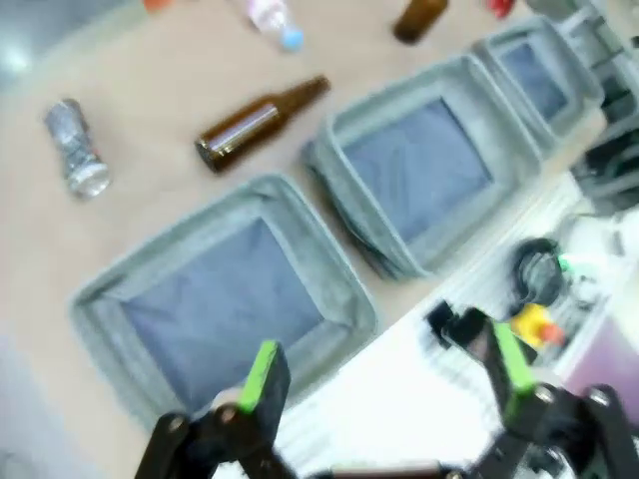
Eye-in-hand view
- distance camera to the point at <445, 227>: 20 inches
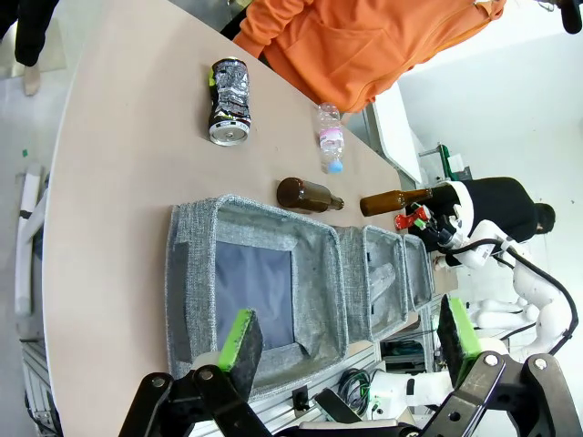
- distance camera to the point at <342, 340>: 20 inches
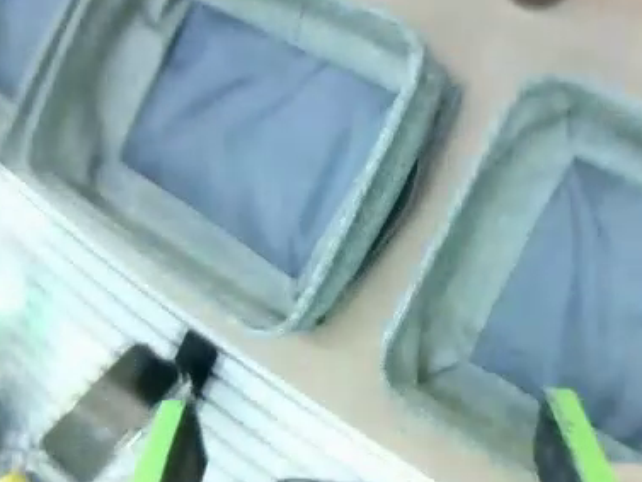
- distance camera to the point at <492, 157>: 15 inches
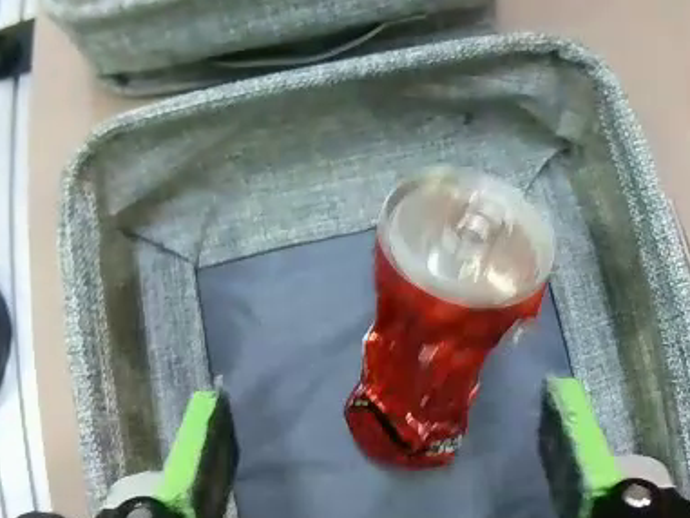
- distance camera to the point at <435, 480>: 11 inches
